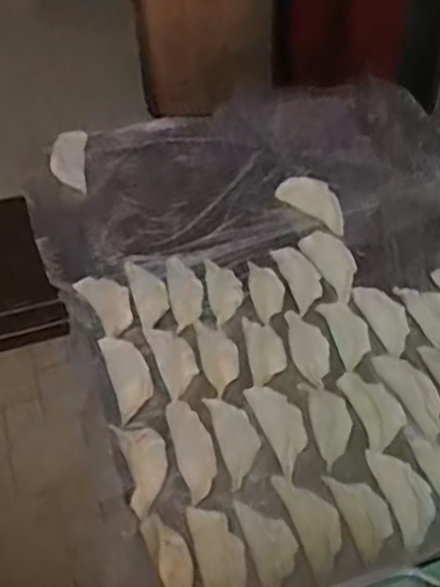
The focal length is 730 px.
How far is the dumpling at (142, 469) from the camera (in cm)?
50.3
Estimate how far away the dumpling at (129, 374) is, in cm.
55.0
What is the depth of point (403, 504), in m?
0.487
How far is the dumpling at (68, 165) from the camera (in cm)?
70.4
